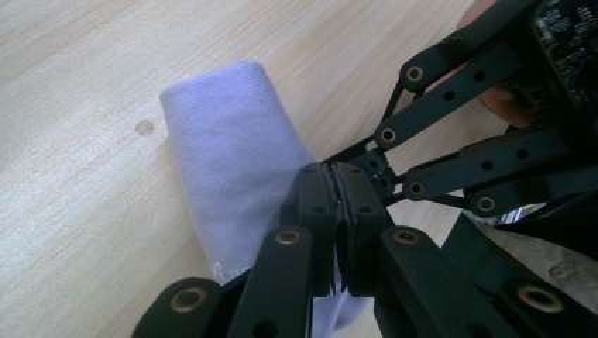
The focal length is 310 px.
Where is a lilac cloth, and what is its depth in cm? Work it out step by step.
Position in the image: (243, 155)
Endpoints: (185, 188), (304, 148)
Size in the image = sqrt((304 - 185)^2 + (188 - 148)^2) = 126 px
Actual size: about 3.7 cm
Depth = focal length * actual size / size in the image = 310 * 3.7 / 126 = 9.1 cm
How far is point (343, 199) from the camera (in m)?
0.080
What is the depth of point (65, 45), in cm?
11.1
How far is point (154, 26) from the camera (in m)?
0.124
